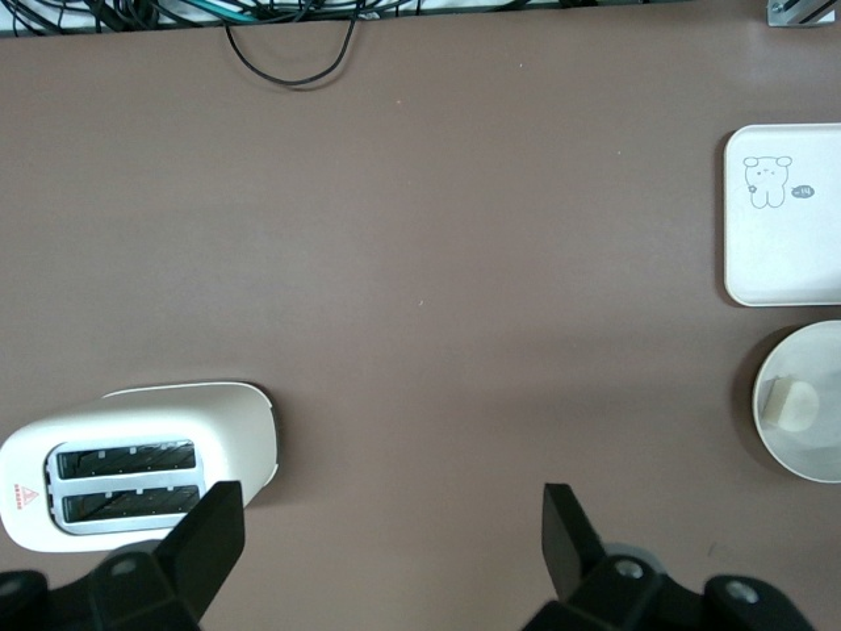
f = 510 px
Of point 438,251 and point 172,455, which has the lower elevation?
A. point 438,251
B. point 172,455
A.
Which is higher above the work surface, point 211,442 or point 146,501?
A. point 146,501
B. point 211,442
B.
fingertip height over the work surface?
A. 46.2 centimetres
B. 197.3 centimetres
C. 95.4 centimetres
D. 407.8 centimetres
A.
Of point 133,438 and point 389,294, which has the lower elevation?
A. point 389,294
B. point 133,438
A.
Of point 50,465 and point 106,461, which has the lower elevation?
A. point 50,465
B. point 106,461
B.
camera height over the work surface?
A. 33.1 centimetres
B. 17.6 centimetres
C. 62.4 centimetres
C.
